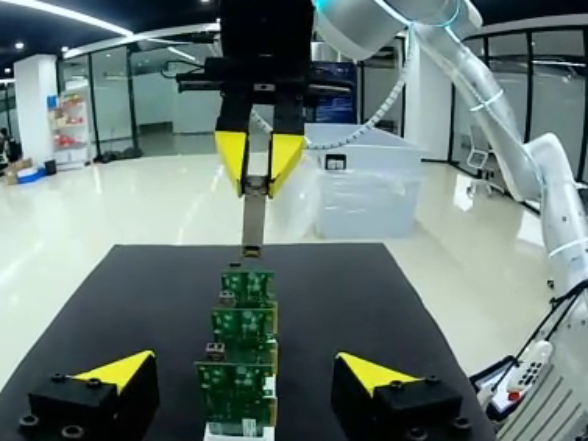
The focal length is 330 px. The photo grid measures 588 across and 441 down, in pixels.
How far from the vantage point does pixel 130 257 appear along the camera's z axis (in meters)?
0.708

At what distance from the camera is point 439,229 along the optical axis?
9.915ft

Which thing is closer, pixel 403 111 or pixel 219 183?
pixel 219 183

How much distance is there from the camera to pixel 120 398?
0.072 metres

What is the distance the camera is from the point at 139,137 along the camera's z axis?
5.245 m

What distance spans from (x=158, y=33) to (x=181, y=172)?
8.895ft

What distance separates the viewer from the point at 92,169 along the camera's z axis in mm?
4998

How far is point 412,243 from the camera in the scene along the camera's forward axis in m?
2.704

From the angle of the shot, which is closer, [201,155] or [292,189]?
[292,189]

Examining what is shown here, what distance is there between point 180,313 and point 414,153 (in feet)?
7.851

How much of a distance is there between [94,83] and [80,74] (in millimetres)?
429

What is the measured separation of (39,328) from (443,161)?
20.651ft

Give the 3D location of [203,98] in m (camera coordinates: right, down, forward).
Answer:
(-1.531, -2.147, 5.313)

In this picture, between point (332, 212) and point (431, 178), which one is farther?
point (431, 178)

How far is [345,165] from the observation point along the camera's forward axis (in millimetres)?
2433

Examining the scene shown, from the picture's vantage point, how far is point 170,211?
322.2 centimetres

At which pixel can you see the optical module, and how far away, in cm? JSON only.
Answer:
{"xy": [251, 217], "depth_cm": 21.0}

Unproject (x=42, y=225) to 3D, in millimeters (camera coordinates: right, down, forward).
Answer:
(-2681, 19, 2781)
